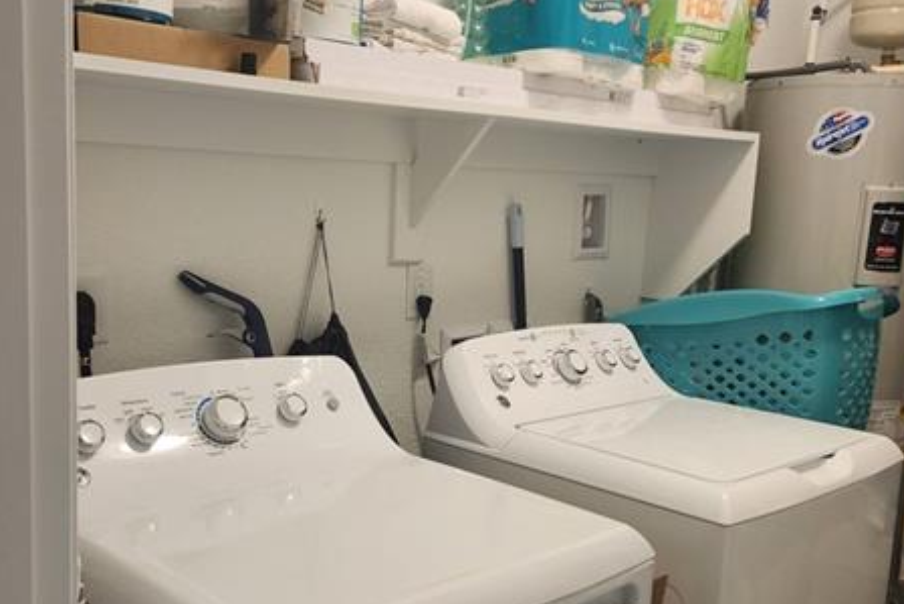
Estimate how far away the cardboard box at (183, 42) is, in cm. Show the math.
Endpoints: (74, 31), (291, 66)
True span ≈ 31.1 cm
Span in pixels = √((291 − 74)² + (66 − 31)²) = 220 px
Focal length ≈ 960 px
Depth = focal length × true span / span in pixels = 960 × 31.1 / 220 = 135.7 cm
